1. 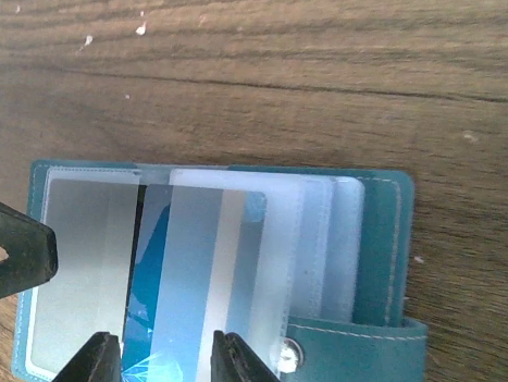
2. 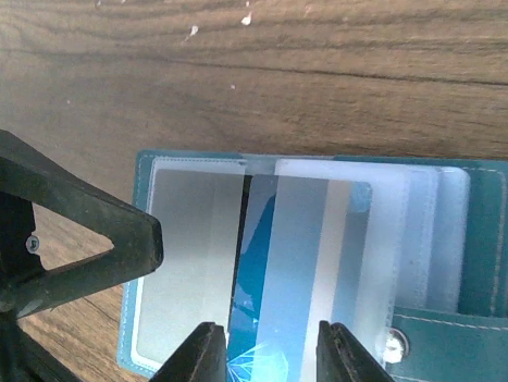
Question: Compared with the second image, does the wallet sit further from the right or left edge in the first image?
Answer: right

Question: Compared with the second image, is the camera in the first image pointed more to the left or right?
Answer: right

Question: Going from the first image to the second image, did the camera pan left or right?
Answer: left

